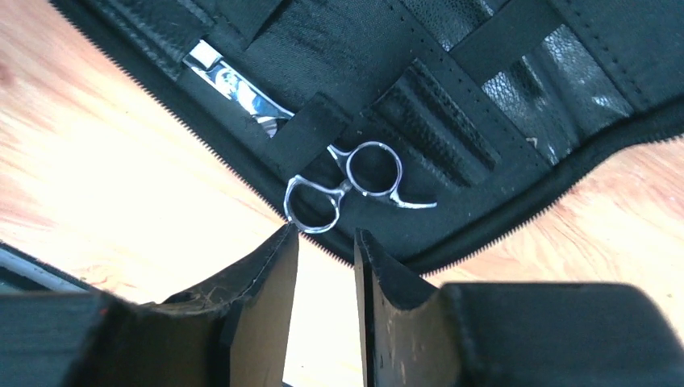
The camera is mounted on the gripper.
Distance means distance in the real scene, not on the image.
Quick check: how far is pixel (224, 41) from pixel (45, 352)? Roughly is fine.
roughly 13 cm
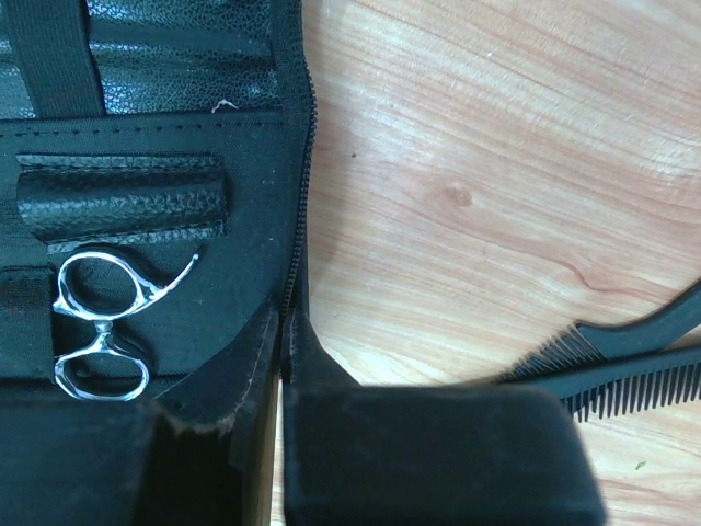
Quick check: how far is pixel (469, 364) from pixel (588, 426)? Roughly is fine.
roughly 6 cm
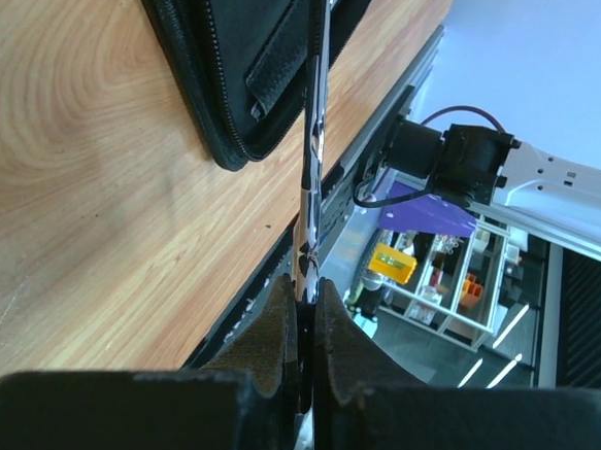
Quick check: how far is pixel (560, 71) from pixel (424, 163)? Roughly is fine.
roughly 35 cm
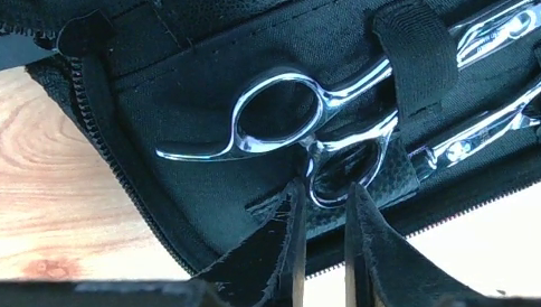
Quick check: how far is pixel (343, 133) from pixel (20, 2)? Roughly is fine.
roughly 8 cm
